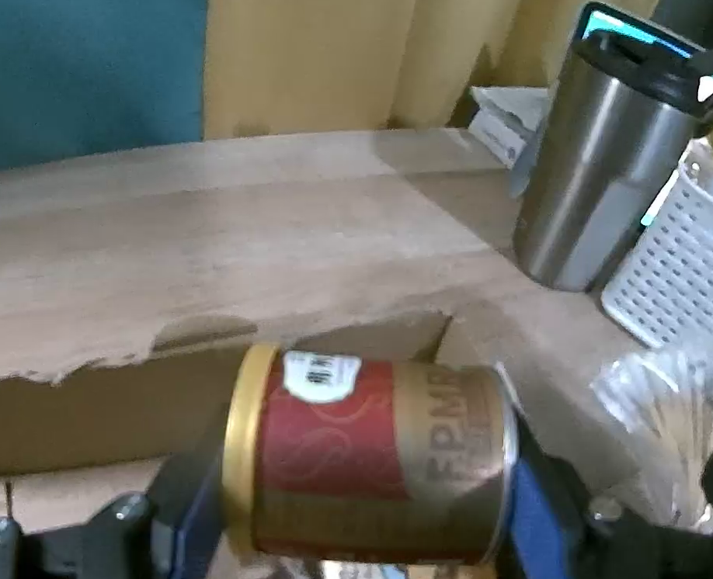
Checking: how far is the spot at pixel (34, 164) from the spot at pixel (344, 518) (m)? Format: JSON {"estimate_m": 0.378}
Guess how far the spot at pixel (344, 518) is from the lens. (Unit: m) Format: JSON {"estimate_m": 0.087}
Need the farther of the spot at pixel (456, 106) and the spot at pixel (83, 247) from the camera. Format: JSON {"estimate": "spot at pixel (456, 106)"}
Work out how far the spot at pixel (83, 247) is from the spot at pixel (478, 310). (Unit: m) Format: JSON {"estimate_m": 0.250}
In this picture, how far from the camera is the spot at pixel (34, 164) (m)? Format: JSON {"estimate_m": 0.315}
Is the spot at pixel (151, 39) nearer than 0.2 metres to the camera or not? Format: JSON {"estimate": false}
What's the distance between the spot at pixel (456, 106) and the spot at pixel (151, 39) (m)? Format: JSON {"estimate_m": 0.294}
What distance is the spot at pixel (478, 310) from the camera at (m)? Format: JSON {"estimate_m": 0.280}
